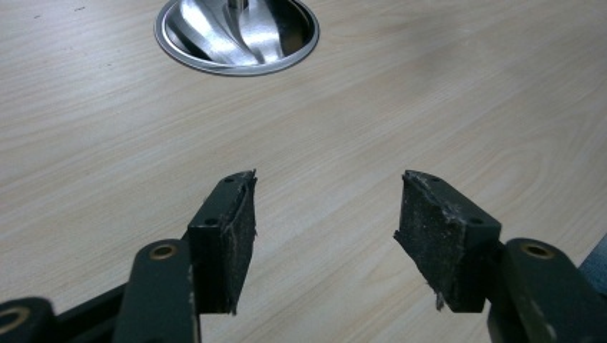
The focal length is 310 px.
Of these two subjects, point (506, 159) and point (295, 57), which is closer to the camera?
point (506, 159)

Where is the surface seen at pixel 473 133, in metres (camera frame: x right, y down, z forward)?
(0.135, -0.030, 0.246)

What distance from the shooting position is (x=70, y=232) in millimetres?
161

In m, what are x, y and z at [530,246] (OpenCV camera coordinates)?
(0.048, 0.016, 0.065)

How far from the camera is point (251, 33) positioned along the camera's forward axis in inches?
10.61

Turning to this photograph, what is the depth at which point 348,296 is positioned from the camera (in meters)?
0.162

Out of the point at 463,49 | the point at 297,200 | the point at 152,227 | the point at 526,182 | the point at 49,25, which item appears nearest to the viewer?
the point at 152,227

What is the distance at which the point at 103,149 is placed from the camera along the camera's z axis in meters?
0.192

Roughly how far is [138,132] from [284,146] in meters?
0.096

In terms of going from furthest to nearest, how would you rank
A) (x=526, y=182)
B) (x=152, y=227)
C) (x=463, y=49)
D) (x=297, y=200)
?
(x=463, y=49) > (x=526, y=182) > (x=297, y=200) > (x=152, y=227)

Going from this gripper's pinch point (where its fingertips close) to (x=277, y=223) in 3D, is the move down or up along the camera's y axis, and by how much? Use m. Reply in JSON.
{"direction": "down", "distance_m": 0.023}

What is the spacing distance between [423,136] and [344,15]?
169mm

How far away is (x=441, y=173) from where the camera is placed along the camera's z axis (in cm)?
21.8

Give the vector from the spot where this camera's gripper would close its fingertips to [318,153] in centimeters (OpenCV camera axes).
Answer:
(0.1, -2.0, 9.9)

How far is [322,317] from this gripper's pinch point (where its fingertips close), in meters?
0.077

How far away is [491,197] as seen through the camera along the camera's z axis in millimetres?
212

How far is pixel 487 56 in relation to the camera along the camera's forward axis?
1.031ft

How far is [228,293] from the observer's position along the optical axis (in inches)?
2.82

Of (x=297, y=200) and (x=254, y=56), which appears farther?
(x=254, y=56)

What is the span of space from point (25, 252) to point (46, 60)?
15.4 cm

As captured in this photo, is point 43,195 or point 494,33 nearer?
point 43,195

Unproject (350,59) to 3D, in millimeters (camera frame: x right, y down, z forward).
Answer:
(42, -102, 279)

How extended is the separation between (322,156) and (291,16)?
6.28 inches

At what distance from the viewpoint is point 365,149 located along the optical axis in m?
0.221

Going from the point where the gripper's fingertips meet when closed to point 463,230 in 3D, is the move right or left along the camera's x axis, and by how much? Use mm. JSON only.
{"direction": "right", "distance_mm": 26}

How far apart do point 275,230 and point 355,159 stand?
0.077 meters

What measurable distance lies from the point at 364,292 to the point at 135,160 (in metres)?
0.155
